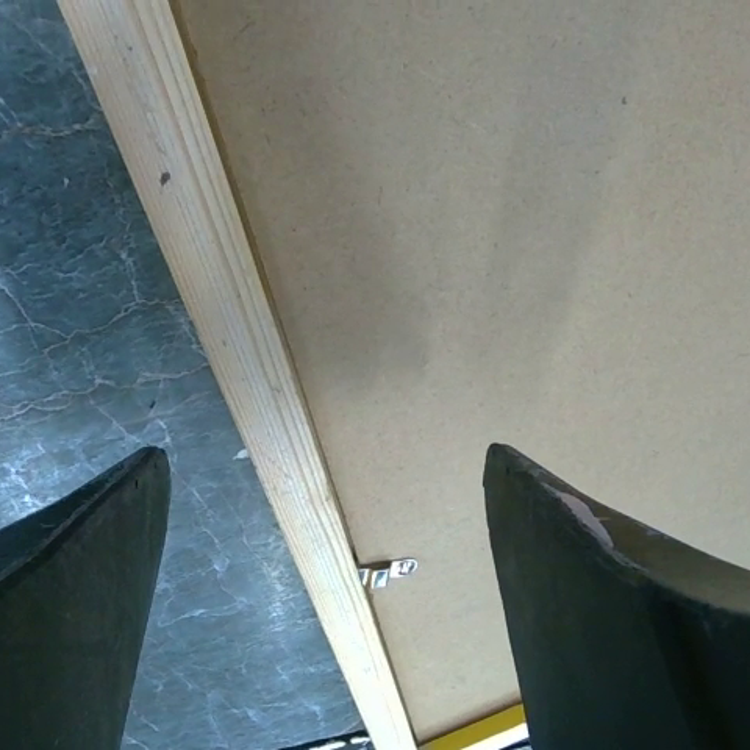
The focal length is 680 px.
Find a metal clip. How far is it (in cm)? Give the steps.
Pixel: (378, 574)
Edges: (359, 579), (416, 568)
Size in pixels = sqrt((416 - 359)^2 + (579 - 568)^2) = 58 px
Physical size: about 1.9 cm
Depth = focal length * physical size / size in pixels = 680 * 1.9 / 58 = 22.3 cm
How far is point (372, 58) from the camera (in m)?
0.125
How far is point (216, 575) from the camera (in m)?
0.204
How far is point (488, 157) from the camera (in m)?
0.142
